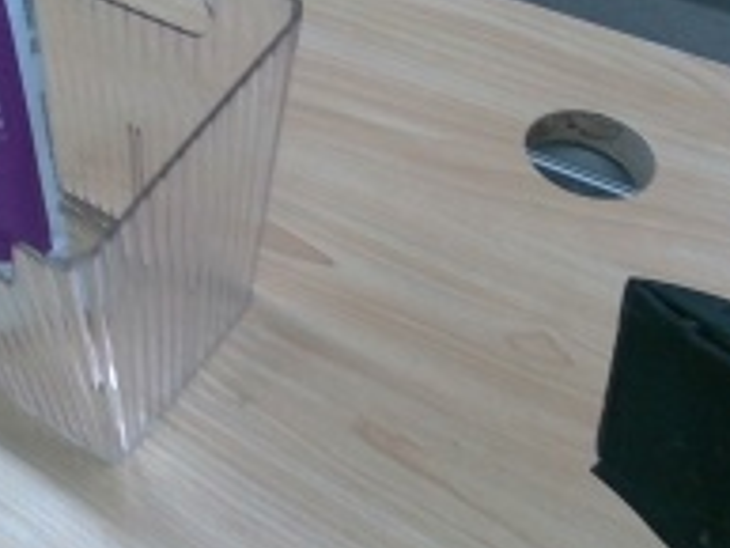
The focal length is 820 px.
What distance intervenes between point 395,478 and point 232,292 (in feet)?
0.242

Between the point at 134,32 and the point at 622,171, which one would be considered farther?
the point at 622,171

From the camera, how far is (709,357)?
84 mm

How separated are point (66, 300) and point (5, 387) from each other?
88 millimetres

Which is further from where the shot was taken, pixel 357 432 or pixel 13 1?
pixel 357 432

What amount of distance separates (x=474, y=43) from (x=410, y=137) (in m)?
0.071

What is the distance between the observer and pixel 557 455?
0.265m

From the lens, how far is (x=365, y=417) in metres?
0.261

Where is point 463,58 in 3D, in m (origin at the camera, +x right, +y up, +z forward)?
(0.041, 0.095, 0.376)

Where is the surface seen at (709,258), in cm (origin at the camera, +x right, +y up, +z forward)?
(11.9, 0.6, 32.3)

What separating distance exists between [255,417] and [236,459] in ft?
0.049

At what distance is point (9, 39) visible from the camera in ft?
0.690

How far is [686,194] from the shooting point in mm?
342

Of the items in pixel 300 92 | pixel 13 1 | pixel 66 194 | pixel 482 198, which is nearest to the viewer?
pixel 13 1

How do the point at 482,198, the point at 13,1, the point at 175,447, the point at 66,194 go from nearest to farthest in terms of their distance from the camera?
the point at 13,1, the point at 175,447, the point at 66,194, the point at 482,198

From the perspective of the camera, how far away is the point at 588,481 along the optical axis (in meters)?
0.261

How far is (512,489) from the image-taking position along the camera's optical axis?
10.04 inches

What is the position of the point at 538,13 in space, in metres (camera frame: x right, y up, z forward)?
(0.078, 0.121, 0.403)

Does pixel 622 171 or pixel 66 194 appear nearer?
pixel 66 194

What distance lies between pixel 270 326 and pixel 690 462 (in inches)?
7.82

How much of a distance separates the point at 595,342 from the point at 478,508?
0.076m

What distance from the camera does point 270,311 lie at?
279 millimetres

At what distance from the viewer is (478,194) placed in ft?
1.073
